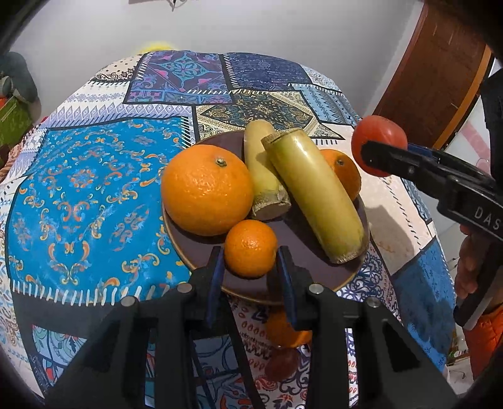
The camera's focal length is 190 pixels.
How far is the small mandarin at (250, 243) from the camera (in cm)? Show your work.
Real span: about 3.6 cm
Edges: (245, 278), (255, 220)
Span in the image = sqrt((255 - 245)^2 + (278 - 220)^2) = 59 px
Distance = focal length * real span / span in the image = 190 * 3.6 / 59 = 11.6 cm
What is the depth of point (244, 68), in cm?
38.8
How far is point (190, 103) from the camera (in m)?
0.292
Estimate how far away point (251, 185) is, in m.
0.137
